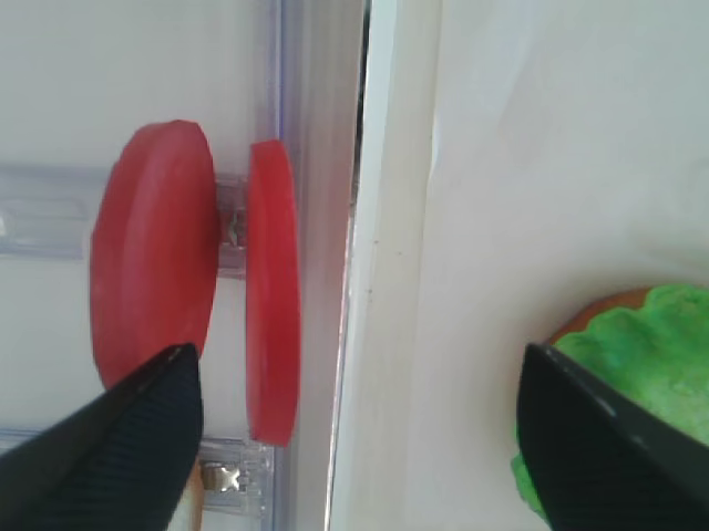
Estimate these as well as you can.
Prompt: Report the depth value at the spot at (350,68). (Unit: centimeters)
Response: Maybe 17.8 centimeters.

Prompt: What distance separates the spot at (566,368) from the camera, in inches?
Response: The spot at (566,368) sits about 4.0 inches away.

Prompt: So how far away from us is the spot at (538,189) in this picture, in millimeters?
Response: 193 millimeters, roughly.

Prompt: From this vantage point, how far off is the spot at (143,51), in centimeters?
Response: It's 17.6 centimeters away.

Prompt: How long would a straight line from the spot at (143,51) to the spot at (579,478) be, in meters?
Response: roughly 0.169 meters

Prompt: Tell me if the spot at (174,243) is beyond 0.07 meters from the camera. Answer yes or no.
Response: yes

